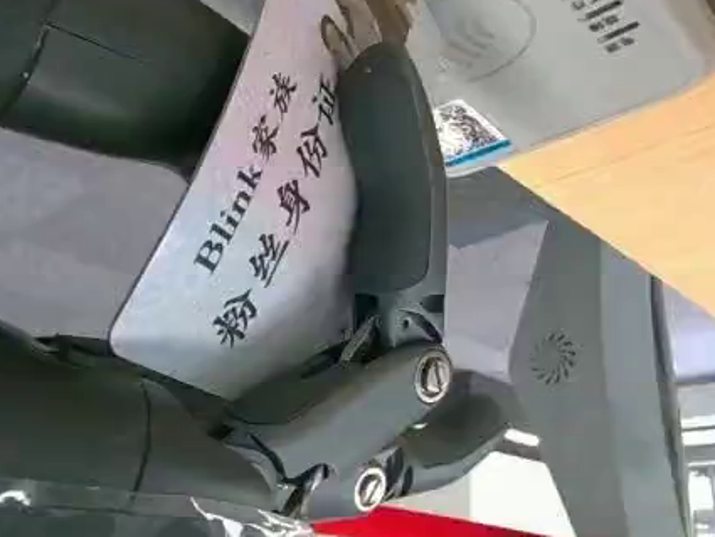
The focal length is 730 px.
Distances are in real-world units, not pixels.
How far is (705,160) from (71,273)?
2.365 metres

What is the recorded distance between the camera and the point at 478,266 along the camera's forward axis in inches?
83.15

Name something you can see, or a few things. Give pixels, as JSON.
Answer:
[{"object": "card", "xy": [275, 152]}]

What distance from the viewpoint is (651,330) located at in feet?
4.435

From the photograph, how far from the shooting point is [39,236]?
7.002 feet

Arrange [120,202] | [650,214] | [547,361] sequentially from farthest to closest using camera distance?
1. [120,202]
2. [547,361]
3. [650,214]

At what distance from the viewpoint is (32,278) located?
2430 mm

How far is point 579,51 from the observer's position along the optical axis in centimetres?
15.5

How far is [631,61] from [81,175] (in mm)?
1800

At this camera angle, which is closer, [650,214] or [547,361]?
[650,214]

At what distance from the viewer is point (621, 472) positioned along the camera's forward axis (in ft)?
3.634

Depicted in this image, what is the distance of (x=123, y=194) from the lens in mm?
1864

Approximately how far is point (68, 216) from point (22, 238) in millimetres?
235

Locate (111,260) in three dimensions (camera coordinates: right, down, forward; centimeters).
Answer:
(-75.1, -2.9, 226.1)

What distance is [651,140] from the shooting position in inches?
9.35

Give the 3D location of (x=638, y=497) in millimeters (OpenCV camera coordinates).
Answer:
(433, 351, 1124)
